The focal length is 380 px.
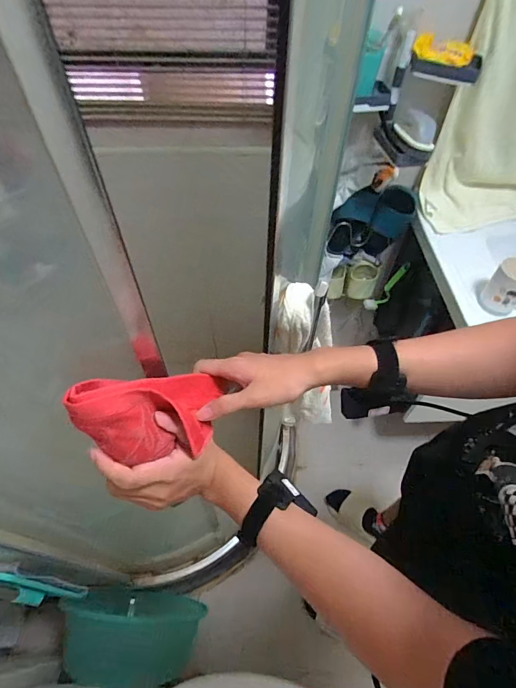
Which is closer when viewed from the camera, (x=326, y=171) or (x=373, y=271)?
(x=326, y=171)

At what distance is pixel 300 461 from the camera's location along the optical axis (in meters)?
1.46

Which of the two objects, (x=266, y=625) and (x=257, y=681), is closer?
(x=257, y=681)

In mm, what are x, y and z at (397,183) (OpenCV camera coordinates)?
(353, -406, 971)

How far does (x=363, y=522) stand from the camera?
1.32 m

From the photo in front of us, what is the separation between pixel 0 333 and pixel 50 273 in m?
0.21

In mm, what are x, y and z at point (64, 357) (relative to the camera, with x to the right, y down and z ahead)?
(-577, 41, 1141)

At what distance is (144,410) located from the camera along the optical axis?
0.35 metres

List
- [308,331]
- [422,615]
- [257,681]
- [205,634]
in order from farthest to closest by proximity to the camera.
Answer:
1. [205,634]
2. [257,681]
3. [308,331]
4. [422,615]

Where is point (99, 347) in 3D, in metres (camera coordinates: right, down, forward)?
(-0.495, 0.011, 1.198)

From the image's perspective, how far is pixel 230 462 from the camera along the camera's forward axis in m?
0.42

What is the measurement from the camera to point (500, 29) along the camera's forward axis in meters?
0.70

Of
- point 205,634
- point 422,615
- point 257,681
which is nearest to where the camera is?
point 422,615

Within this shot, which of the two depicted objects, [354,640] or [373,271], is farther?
[373,271]

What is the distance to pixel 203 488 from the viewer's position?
416 mm

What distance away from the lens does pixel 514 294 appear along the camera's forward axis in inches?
31.56

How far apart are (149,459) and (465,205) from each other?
1.02m

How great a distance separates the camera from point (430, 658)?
297mm

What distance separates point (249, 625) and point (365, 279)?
1.05 metres

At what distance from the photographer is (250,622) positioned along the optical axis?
104.2 cm

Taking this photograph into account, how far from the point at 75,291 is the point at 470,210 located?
111.7 cm

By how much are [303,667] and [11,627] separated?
0.81 metres

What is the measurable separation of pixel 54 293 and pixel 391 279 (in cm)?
99.1
